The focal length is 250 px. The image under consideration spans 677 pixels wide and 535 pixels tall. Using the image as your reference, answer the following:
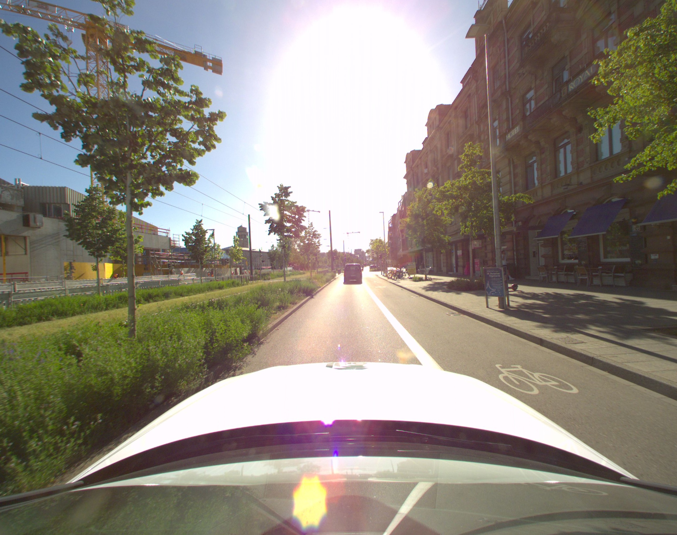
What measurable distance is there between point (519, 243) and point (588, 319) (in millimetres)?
12856

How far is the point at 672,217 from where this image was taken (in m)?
7.88

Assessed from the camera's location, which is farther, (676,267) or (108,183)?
(676,267)

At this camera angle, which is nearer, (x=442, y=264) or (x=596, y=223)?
(x=596, y=223)

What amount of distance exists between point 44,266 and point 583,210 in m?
41.8

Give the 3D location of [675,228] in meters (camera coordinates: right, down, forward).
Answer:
(11.34, -1.25, 8.65)

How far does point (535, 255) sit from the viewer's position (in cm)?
1602

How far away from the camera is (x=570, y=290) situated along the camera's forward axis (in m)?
9.89

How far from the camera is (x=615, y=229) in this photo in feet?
38.6

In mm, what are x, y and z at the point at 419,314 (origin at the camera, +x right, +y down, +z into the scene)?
(2398, 1511, 7940)

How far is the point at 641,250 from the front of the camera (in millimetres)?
9515

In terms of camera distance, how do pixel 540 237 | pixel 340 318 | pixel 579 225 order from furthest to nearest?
1. pixel 540 237
2. pixel 579 225
3. pixel 340 318

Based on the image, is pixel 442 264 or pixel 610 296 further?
pixel 442 264

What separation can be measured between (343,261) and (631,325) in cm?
7149

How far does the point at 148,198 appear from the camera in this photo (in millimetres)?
3844

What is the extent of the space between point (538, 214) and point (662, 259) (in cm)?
656

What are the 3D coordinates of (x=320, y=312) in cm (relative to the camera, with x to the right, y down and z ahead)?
(-76, 154, 850)

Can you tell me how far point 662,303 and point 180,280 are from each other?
2716 cm

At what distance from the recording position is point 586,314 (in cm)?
620

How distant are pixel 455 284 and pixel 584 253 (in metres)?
5.98

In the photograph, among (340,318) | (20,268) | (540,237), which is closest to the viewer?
(340,318)

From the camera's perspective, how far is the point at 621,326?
199 inches

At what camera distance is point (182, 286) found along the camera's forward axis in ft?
61.5
